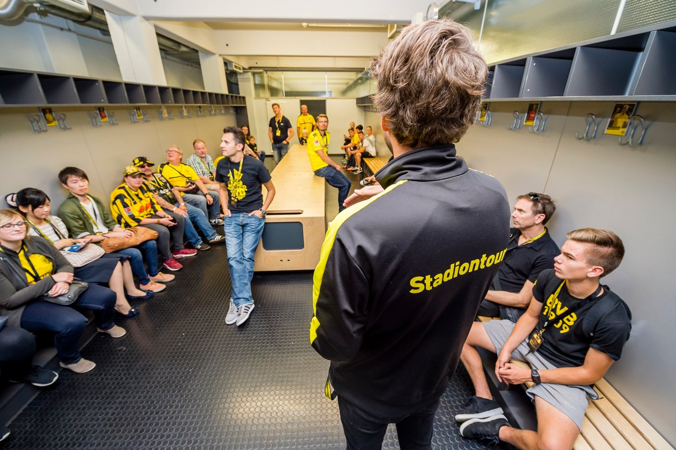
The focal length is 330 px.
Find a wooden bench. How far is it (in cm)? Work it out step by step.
Pixel: (610, 420)
Edge pixels: (478, 317), (673, 447)
Size in pixels = sqrt((673 - 478)**2 + (447 - 317)**2) = 234 px
Real size ~ 108.1 cm
Distance = focal length * real size / size in pixels = 330 * 108.1 / 234 = 152.4 cm
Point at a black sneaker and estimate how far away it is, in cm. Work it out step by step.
Pixel: (38, 377)
Edge pixels: (9, 380), (58, 375)
Size in pixels = sqrt((58 - 9)**2 + (380 - 375)**2) = 49 px
Real size ~ 28.7 cm
Distance = focal length * real size / size in pixels = 330 * 28.7 / 49 = 193.3 cm
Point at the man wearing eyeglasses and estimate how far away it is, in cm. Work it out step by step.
Pixel: (522, 258)
Edge pixels: (501, 317), (545, 195)
Size in pixels = sqrt((545 - 501)**2 + (317 - 195)**2) = 130 px
Real size ~ 79.9 cm
Distance = focal length * real size / size in pixels = 330 * 79.9 / 130 = 202.8 cm
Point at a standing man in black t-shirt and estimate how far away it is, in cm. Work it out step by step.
Pixel: (241, 217)
Edge pixels: (238, 129), (241, 324)
Size in pixels = sqrt((241 - 238)**2 + (324 - 129)**2) = 195 px
Real size ~ 157.2 cm
Distance = focal length * real size / size in pixels = 330 * 157.2 / 195 = 266.0 cm
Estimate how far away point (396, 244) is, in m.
0.89
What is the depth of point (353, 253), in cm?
89.1
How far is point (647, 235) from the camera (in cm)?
156.2
